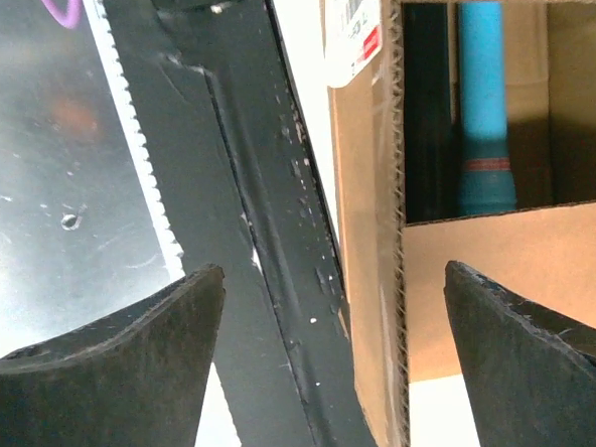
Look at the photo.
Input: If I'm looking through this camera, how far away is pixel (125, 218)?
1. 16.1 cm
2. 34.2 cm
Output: 2
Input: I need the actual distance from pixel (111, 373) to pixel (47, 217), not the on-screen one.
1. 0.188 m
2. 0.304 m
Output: 2
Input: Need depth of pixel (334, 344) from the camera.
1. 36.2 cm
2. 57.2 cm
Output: 1
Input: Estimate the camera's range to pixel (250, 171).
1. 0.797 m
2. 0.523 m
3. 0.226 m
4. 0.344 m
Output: 4
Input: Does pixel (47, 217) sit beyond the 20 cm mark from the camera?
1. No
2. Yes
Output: 2
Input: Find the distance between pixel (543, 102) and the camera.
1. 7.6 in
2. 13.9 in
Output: 2
